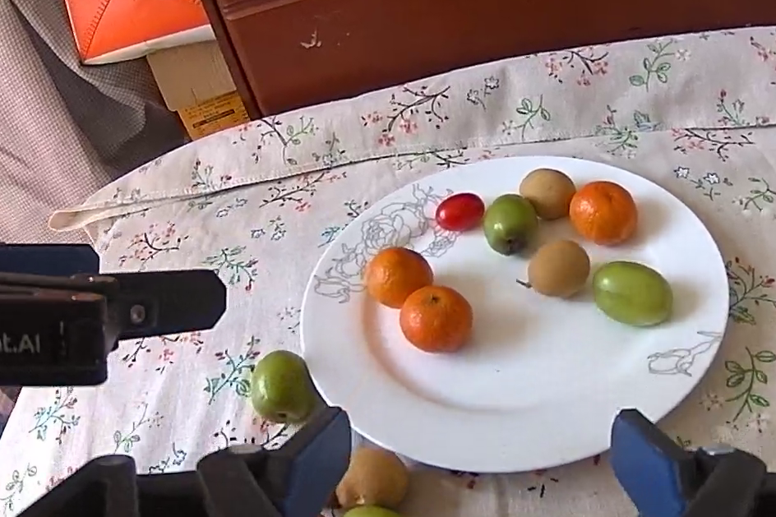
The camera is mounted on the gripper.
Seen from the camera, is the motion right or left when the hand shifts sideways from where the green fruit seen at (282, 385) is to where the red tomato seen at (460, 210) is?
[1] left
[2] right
2
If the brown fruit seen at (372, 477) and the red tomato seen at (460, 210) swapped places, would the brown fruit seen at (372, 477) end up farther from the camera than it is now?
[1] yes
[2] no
1
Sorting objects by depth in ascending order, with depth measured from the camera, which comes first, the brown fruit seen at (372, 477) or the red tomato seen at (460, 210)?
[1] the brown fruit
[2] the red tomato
1
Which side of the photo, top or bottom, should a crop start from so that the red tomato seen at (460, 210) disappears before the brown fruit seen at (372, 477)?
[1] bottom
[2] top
2
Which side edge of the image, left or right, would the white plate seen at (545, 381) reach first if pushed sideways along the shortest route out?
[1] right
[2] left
1
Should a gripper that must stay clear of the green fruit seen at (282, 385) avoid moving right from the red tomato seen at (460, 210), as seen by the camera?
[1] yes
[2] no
2
